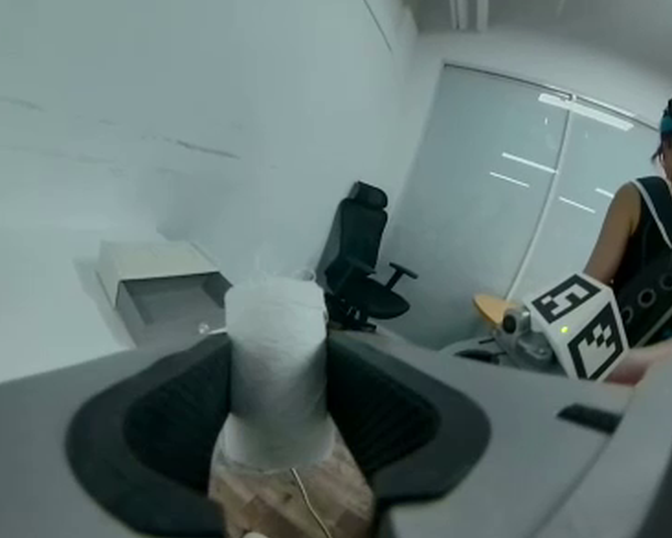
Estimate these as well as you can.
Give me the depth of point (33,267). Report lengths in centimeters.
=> 36.0 cm
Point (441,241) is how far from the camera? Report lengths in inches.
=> 94.9 in
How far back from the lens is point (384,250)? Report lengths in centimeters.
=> 264.3 cm
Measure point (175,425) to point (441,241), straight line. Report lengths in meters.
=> 2.549 m
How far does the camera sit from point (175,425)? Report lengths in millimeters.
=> 64 mm
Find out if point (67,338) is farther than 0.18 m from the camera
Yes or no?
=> yes
